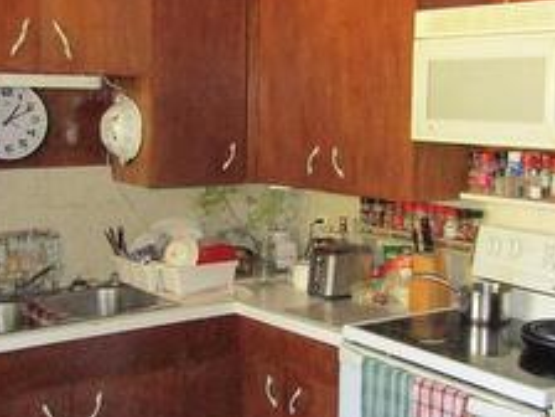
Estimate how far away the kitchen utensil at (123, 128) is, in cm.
318.4
